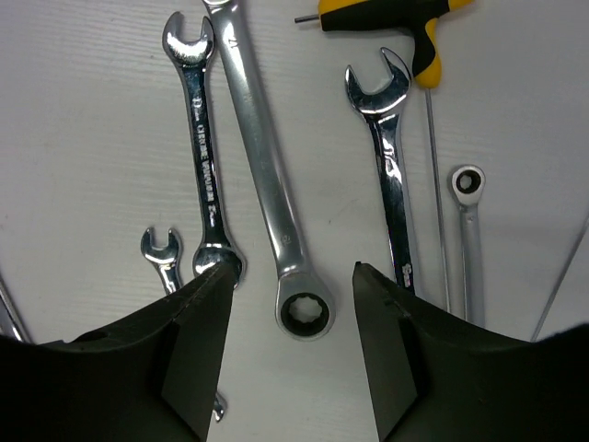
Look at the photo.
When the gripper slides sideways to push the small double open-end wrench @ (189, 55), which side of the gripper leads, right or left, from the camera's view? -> Left
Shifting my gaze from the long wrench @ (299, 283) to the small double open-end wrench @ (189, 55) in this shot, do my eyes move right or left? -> Left
